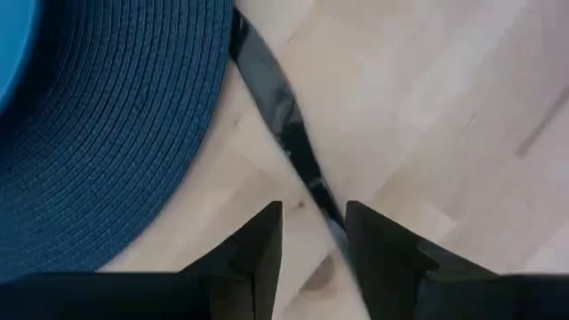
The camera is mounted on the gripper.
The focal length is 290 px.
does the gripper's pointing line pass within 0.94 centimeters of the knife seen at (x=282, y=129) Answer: No
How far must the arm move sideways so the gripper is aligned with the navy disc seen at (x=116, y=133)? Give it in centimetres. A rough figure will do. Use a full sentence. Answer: The horizontal offset in the image from the tool tip to the navy disc seen at (x=116, y=133) is 10 centimeters left.
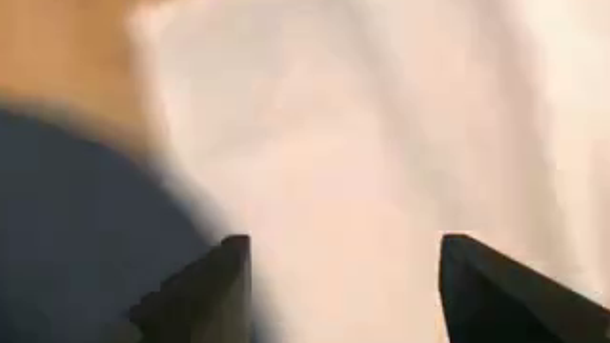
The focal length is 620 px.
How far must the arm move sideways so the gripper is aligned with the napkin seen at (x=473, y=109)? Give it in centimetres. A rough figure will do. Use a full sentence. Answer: The horizontal offset in the image from the tool tip to the napkin seen at (x=473, y=109) is 7 centimeters right.
